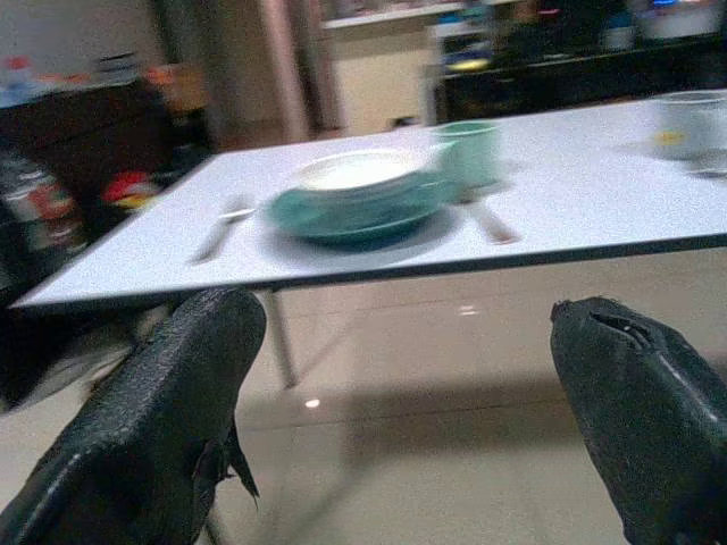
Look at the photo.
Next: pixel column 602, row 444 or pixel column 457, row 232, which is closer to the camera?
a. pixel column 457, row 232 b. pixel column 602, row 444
b.
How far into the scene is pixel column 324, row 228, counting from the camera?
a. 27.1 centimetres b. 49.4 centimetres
b.
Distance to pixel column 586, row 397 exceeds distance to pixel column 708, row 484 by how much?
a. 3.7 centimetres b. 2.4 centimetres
b.
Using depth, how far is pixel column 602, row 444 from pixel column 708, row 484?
2.0 centimetres.
